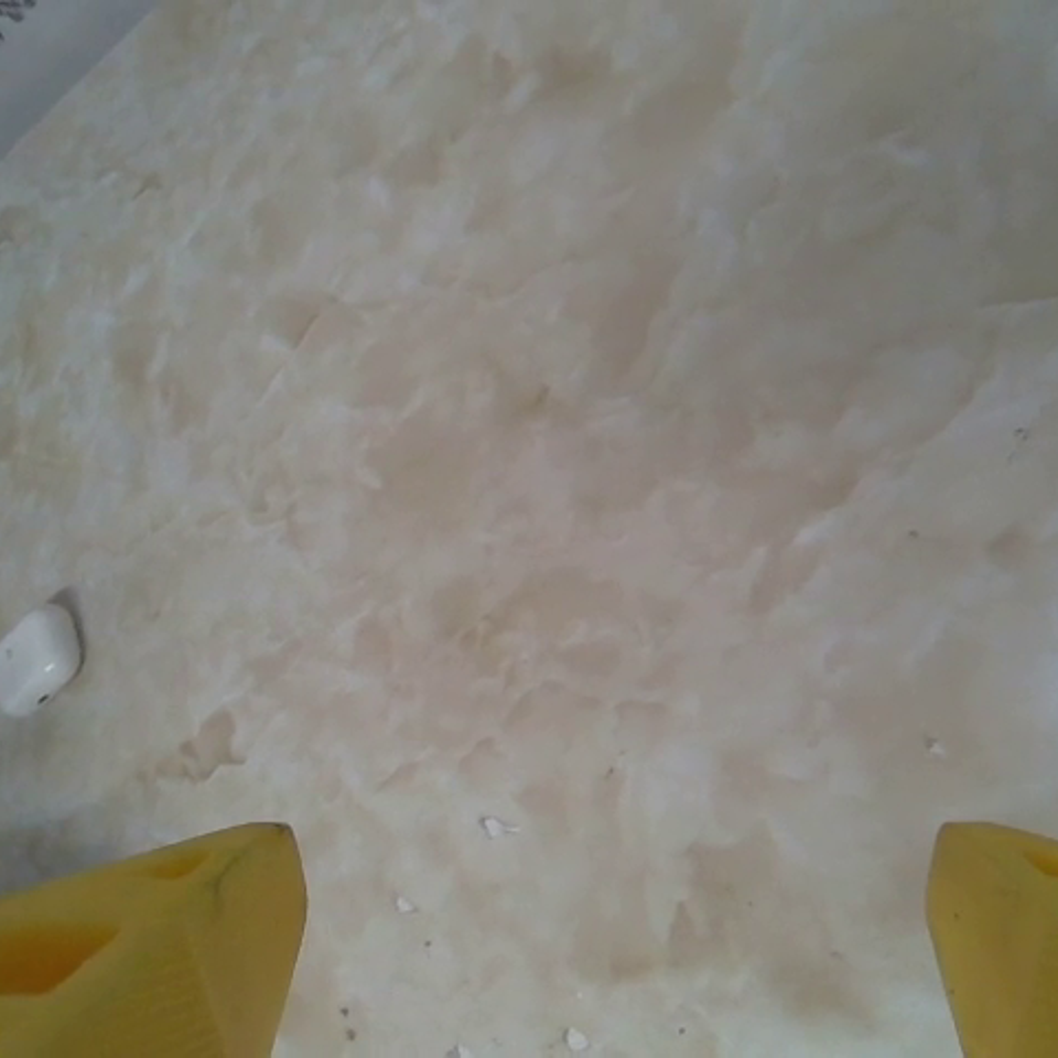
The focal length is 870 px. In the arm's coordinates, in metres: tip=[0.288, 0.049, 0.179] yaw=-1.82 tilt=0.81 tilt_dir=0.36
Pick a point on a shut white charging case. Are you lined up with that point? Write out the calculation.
Shut white charging case: pixel (34, 657)
Going straight down, the gripper lands at: (930, 764)
Offset right in the picture: about -0.424 m
Offset up in the picture: about 0.041 m
Picture right, in the arm's axes = (cos(yaw), sin(yaw)) = (cos(-1.82), sin(-1.82)) = (-0.247, -0.969)
Picture up, in the arm's axes = (-sin(yaw), cos(yaw)) = (0.969, -0.247)
Move = offset right * picture right + offset up * picture up = -0.424 * (-0.247, -0.969) + 0.041 * (0.969, -0.247) = (0.144, 0.401) m
New position = tip + move = (0.288, 0.049) + (0.144, 0.401) = (0.432, 0.450) m
Distance to move = sqrt(0.144^2 + 0.401^2) = 0.426 m
Lined up (within 0.02 m)? 0.426 >= 0.02, so no
